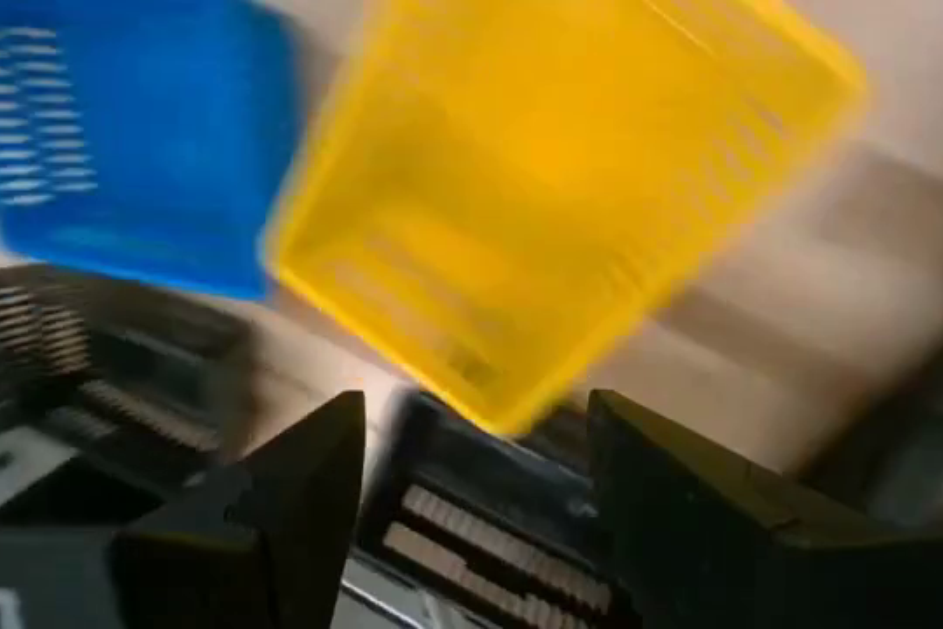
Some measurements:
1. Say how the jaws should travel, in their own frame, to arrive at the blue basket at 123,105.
In the gripper's own frame, the offset from the fingertips to the blue basket at 123,105 is 15.2 cm to the left, 5.7 cm up and 18.4 cm forward.
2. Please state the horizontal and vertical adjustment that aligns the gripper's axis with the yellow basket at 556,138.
Shift 3.7 cm to the right and 4.5 cm up.
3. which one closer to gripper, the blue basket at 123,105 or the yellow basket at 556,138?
I'd say the yellow basket.
